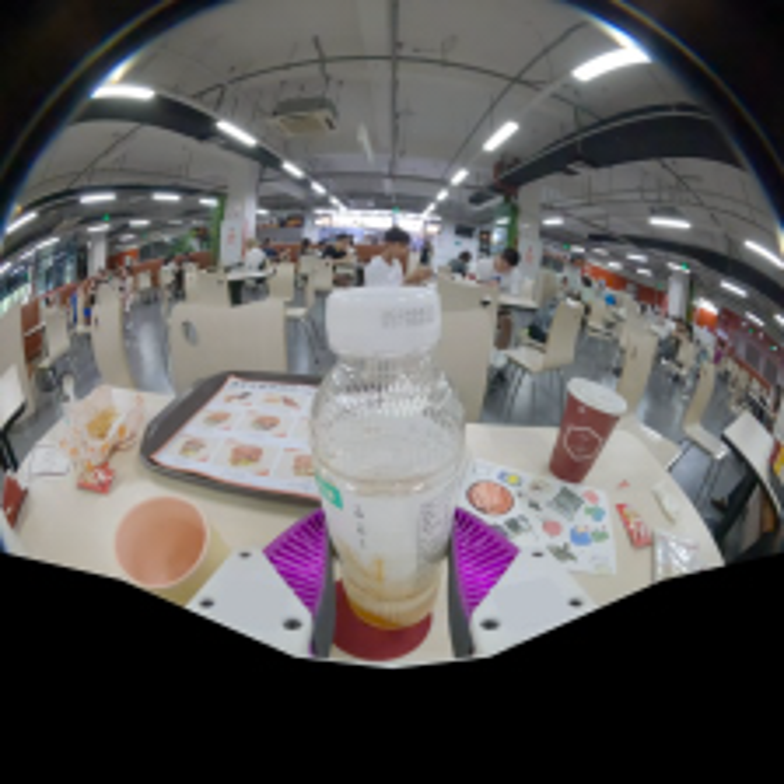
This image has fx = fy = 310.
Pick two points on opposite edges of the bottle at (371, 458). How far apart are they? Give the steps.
Real size: about 4.5 cm
Edges: (316, 458), (463, 458)
Size in the image = 463 - 316 = 147 px
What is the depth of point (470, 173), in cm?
573.0
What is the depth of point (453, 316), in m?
0.720
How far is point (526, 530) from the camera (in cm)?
28.6
